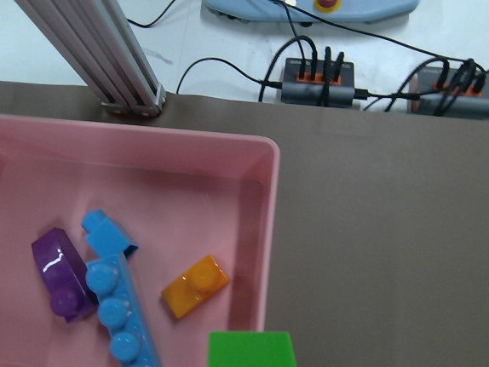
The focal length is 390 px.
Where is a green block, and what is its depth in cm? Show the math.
Position in the image: (251, 364)
Opposite edges: (209, 363), (296, 363)
Span in the image = 296 - 209 = 87 px
True span ≈ 3.0 cm
Depth = focal length × true span / span in the image = 390 × 3.0 / 87 = 13.4 cm
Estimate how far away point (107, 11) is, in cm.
30.0
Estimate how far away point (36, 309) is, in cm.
41.8
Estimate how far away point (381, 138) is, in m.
0.420
